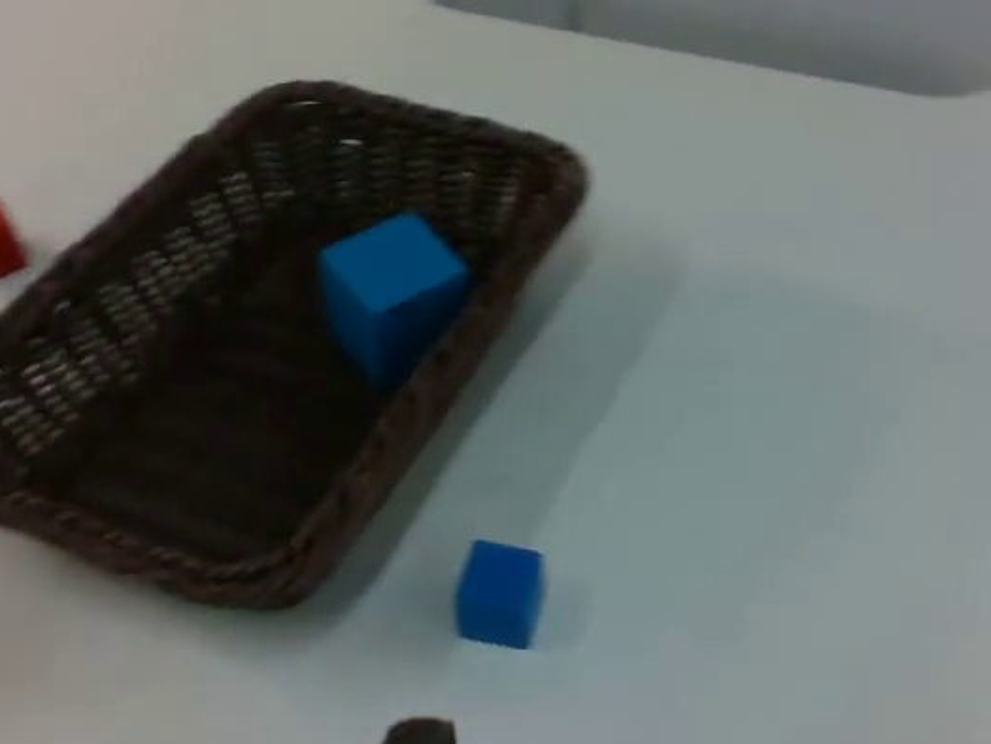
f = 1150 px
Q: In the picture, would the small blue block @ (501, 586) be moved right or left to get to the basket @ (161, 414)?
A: left
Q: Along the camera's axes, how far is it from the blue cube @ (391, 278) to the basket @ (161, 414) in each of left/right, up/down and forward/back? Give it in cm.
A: left 10.9, down 5.9 and forward 2.5
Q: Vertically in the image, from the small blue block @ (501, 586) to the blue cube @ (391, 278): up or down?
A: up
